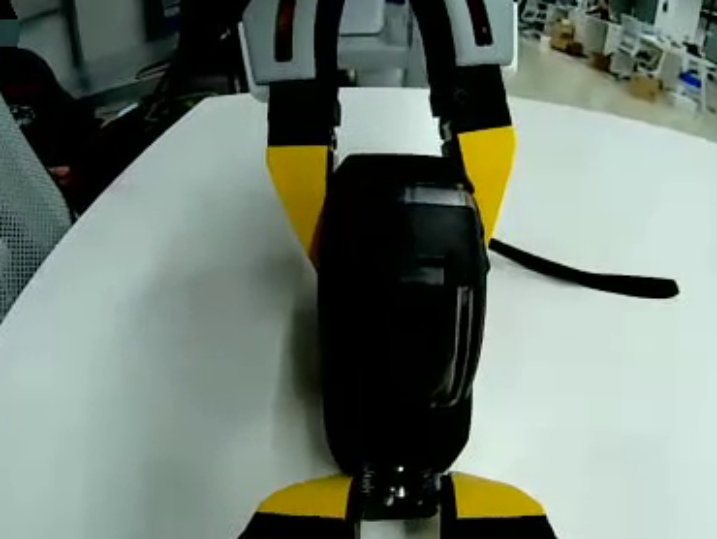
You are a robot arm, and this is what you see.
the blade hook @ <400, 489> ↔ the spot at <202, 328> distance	12 cm
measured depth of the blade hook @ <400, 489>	11 cm
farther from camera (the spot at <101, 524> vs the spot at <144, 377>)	The spot at <144, 377>
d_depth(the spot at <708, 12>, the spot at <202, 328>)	264 cm
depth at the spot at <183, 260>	23 cm
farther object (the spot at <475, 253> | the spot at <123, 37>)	The spot at <123, 37>
